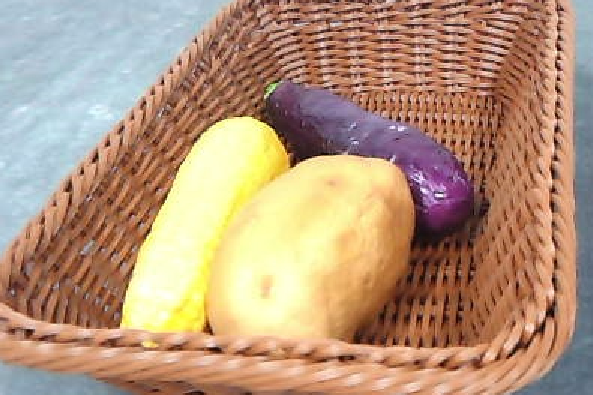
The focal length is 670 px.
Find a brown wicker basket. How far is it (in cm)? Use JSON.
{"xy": [493, 105], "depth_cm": 38.2}
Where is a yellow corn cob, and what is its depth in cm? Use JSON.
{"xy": [200, 215], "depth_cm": 26.0}
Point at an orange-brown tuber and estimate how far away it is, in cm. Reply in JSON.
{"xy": [314, 247], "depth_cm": 22.1}
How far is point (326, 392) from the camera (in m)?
0.184
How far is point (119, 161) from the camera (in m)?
0.282
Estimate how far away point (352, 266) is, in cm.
22.6
